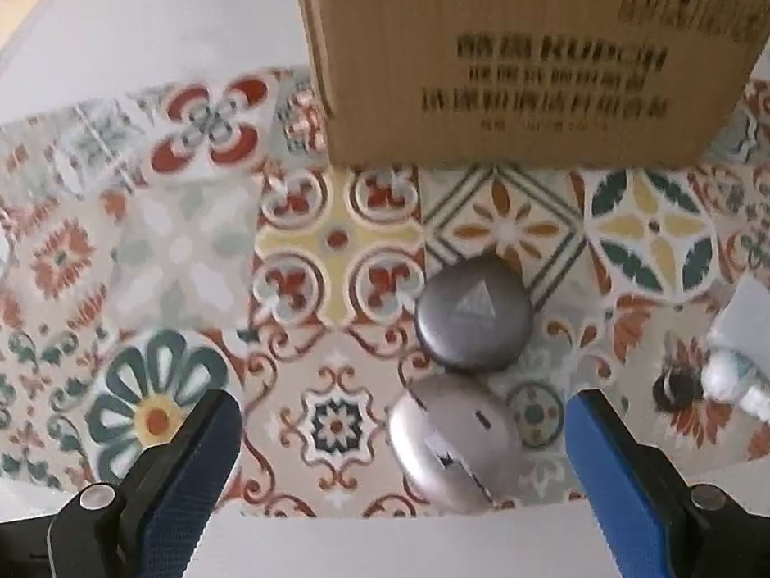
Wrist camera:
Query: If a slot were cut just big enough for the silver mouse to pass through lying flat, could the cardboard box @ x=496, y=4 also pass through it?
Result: No.
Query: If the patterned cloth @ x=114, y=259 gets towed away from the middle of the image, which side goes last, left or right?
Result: Right.
